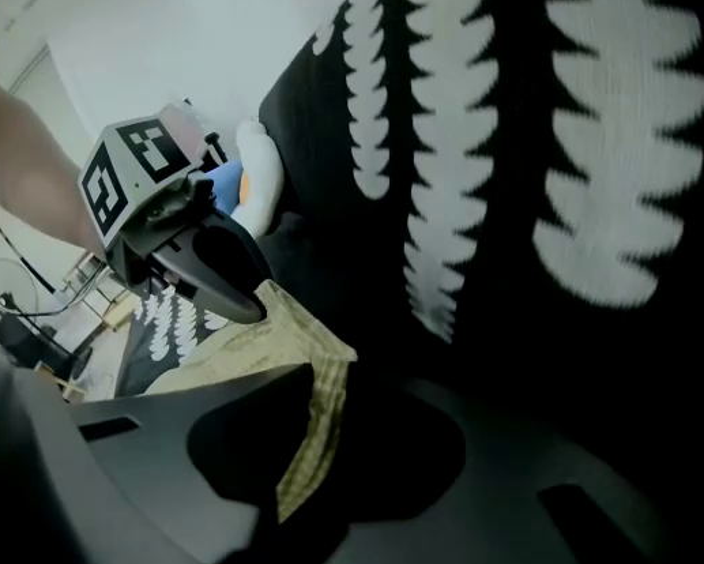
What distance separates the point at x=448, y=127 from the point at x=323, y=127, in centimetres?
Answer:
about 14.6 cm
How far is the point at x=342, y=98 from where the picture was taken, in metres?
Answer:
about 0.123 m
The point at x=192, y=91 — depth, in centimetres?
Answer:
about 83.4 cm
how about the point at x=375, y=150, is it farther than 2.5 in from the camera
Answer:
yes
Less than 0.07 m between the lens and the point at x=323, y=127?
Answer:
no
